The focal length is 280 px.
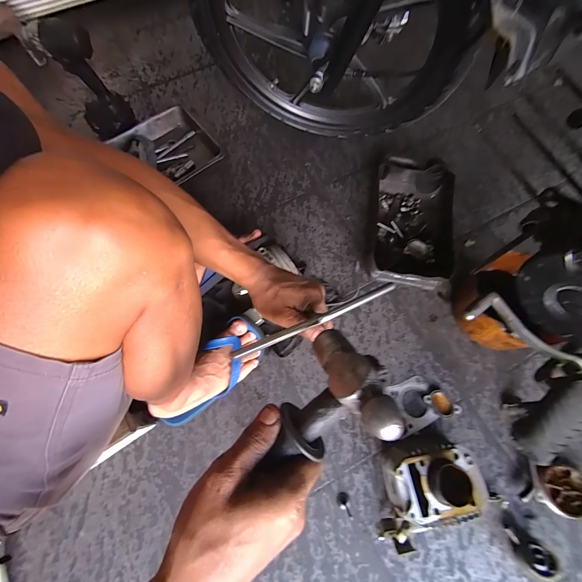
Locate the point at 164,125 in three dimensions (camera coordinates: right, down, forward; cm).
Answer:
(-36.0, -47.2, 79.1)

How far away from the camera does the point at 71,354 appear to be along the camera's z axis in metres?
0.202

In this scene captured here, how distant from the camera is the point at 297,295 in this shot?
1.056ft

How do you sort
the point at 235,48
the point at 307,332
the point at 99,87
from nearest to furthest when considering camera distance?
the point at 307,332 → the point at 235,48 → the point at 99,87

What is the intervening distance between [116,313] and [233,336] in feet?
1.166

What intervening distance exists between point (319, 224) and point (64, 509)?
764 millimetres

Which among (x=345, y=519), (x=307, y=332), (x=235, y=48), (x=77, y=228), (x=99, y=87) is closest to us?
(x=77, y=228)

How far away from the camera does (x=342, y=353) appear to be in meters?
0.235

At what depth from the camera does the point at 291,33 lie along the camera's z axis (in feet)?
1.809

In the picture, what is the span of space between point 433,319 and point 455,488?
310 mm

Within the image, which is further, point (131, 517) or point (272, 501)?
point (131, 517)

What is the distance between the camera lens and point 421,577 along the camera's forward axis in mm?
464

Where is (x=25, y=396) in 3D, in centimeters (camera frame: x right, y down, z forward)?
(-19.9, 7.9, 20.8)

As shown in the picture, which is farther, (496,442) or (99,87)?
(99,87)

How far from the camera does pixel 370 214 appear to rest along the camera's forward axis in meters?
0.709

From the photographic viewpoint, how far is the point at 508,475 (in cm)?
51.2

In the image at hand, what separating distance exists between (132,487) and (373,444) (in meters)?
0.457

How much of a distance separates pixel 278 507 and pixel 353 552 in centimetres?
43.8

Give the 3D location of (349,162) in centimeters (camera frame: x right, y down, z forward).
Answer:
(16.2, -35.8, 77.2)

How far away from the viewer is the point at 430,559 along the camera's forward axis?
473 millimetres

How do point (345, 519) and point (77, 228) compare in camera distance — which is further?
point (345, 519)

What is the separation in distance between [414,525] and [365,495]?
0.086m

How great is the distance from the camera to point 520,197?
2.342 ft
